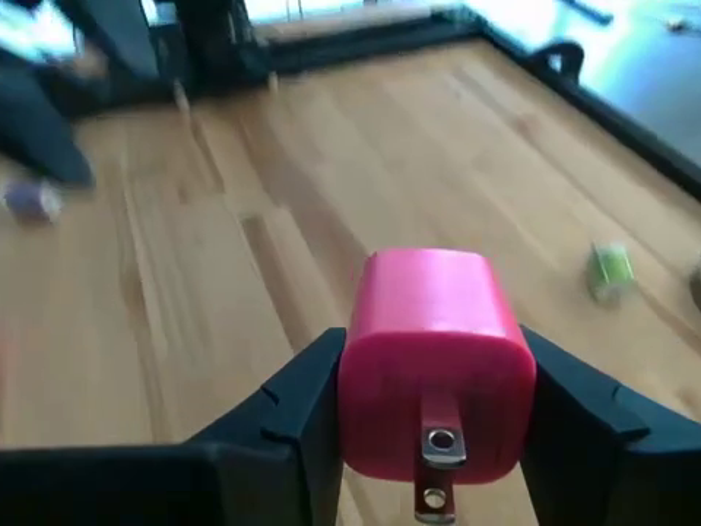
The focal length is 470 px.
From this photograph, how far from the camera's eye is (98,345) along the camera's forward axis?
1.164ft

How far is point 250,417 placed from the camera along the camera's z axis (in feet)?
0.217

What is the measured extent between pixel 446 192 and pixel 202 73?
333 millimetres

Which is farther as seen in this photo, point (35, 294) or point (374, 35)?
point (374, 35)

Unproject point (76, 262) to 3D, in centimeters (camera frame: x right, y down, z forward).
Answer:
(-22.7, -0.1, 41.0)

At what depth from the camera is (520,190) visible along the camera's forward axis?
456 mm

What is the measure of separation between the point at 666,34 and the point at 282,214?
3.385 metres

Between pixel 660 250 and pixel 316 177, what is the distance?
32.7cm

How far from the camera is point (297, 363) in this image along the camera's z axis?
8.6 centimetres

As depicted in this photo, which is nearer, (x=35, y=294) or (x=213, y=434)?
(x=213, y=434)

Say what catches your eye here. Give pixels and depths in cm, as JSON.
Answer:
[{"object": "pink block", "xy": [430, 371], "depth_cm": 8.0}, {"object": "small metal prong", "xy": [438, 447], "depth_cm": 7.3}]

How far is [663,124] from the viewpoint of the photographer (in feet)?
7.003

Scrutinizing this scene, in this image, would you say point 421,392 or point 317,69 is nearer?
point 421,392

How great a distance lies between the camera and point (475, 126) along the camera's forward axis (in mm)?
530

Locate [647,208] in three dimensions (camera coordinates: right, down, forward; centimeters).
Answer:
(28.7, -5.3, 43.4)

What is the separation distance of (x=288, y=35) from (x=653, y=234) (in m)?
0.517

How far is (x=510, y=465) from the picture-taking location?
0.084 metres

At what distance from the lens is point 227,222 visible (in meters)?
0.437
